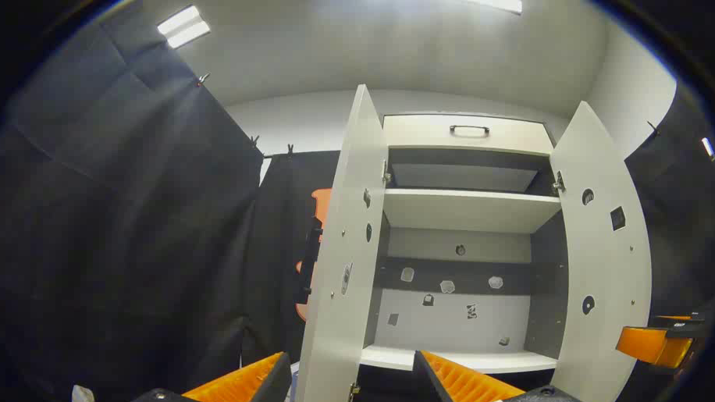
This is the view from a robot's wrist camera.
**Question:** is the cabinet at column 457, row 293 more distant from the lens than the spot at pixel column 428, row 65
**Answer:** No.

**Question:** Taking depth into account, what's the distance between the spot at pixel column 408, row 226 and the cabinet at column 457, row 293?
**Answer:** 30.6 centimeters.

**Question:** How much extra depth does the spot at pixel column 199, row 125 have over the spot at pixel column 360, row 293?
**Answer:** 39.2 centimeters.

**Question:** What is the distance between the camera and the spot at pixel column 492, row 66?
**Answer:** 151.4 centimeters.

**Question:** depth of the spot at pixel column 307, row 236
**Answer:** 114.7 centimeters.

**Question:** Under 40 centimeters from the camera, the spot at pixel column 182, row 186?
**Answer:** No.

